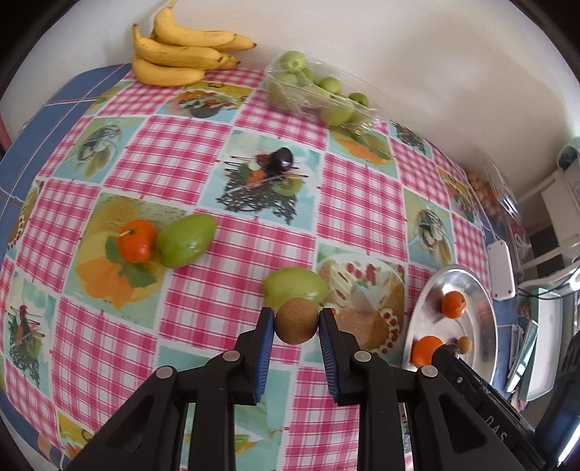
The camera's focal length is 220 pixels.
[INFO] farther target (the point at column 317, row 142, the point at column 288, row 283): The point at column 317, row 142
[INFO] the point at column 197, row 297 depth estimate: 7 inches
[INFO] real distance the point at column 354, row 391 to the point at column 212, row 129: 12 inches
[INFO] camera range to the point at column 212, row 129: 9 inches
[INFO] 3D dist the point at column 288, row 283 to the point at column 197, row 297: 3 inches
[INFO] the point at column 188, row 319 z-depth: 7 inches
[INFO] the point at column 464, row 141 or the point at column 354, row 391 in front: The point at column 354, row 391
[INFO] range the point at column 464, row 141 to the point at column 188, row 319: 25 inches
